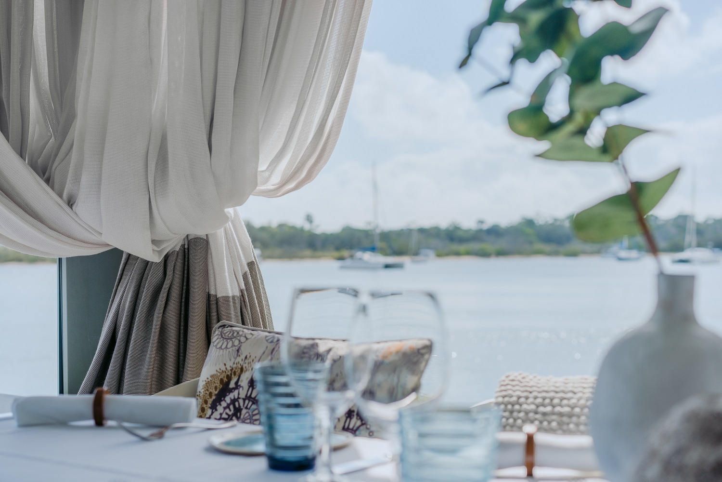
How long is the patterned floral cushion located at (264, 346) please? A rough figure will do. Tell me briefly.
Answer:
close to 0.4m
0.2m: is the wine glass located at (397, 355) wider than that? True or false?
Answer:
False
Which is nearest the camera out of the patterned floral cushion located at (264, 346) and the rolled white napkin located at (110, 409)? Tell me briefly.
Answer:
Pretty sure it's the rolled white napkin.
